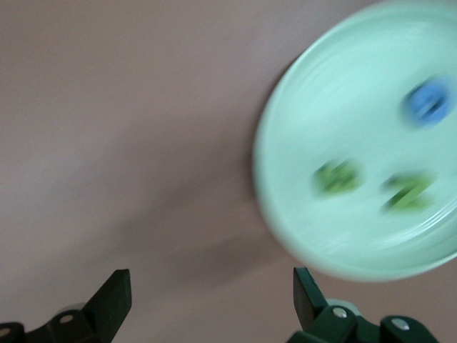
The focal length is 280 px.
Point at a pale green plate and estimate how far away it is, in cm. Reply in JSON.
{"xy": [321, 93], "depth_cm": 20.5}
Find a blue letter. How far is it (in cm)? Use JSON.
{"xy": [430, 102], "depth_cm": 20.5}
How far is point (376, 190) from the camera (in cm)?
22.4
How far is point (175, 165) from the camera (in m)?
0.224
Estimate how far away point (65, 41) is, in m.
0.201
